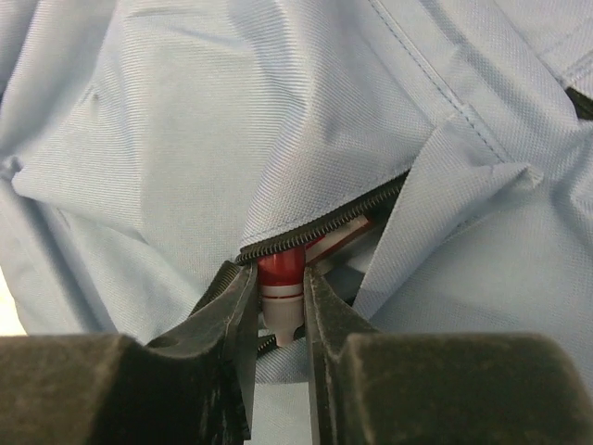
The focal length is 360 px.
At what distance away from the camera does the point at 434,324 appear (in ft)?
0.482

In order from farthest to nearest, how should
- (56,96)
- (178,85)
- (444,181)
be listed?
(56,96) → (178,85) → (444,181)

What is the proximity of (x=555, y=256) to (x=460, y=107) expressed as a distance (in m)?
0.066

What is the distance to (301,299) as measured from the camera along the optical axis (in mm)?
140

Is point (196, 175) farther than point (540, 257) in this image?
Yes

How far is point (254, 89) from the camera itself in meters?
0.151

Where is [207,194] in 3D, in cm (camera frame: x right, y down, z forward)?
(-4.2, -1.4, 16.4)

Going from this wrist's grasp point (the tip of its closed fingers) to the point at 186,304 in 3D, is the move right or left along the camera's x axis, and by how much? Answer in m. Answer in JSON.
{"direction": "left", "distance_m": 0.051}

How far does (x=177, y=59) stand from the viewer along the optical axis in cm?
16.2

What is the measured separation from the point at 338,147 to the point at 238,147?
0.048m

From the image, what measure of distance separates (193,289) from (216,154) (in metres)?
0.067

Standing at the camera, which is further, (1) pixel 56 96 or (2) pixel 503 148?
(1) pixel 56 96

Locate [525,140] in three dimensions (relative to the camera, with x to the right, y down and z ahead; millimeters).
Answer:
(82, -31, 131)

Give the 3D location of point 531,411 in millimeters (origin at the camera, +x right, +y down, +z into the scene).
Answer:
(19, 15, 29)

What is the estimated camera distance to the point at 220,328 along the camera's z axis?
0.084 metres

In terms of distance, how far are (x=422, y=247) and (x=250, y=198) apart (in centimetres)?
7.3

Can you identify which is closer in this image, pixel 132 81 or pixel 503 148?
pixel 503 148

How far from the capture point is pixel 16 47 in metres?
0.207

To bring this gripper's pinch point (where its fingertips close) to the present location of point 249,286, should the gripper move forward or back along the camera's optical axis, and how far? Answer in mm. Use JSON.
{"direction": "back", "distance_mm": 30}

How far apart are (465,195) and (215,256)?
0.106m

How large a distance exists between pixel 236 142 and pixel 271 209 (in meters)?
0.043

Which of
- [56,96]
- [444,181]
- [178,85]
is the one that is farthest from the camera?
[56,96]

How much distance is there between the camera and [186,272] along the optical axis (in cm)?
17.4

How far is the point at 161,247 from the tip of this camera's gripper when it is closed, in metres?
0.065

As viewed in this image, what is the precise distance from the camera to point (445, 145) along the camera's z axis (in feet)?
0.436

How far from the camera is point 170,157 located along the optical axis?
0.167m

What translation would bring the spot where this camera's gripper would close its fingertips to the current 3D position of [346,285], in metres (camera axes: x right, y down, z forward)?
(0.026, 0.006, 0.005)
